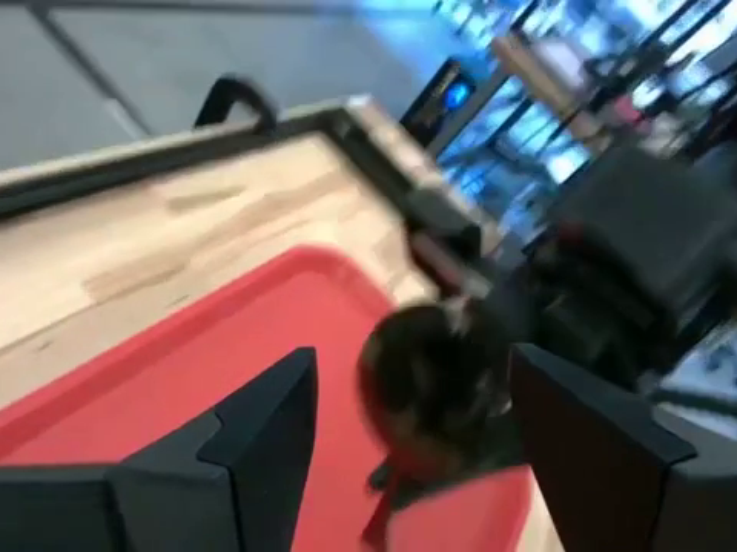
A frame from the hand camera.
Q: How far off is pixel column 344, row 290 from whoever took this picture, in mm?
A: 552 mm
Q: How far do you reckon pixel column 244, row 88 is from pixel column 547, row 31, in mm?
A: 1950 mm
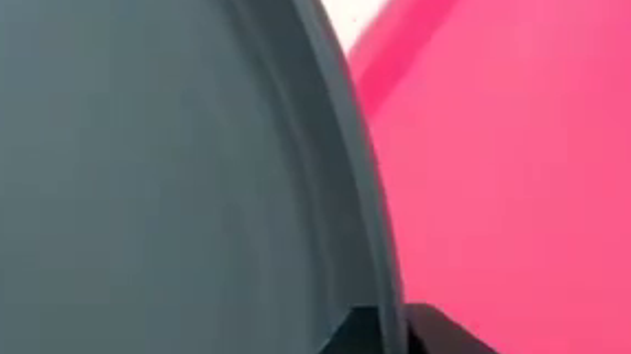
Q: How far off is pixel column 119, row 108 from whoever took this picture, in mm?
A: 131 mm
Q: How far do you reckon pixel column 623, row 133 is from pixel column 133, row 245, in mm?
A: 240 mm
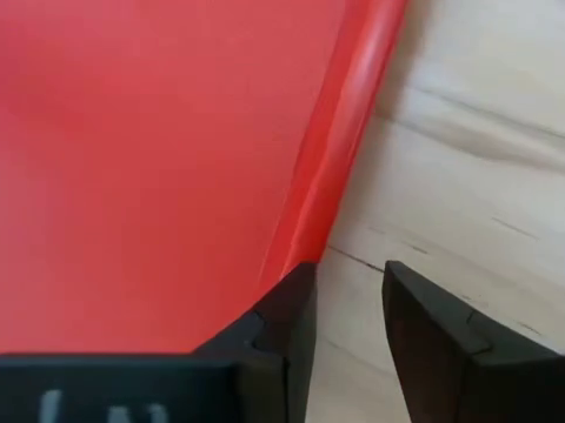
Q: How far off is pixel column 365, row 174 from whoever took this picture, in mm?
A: 122 mm
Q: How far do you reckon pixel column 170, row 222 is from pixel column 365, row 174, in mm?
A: 77 mm
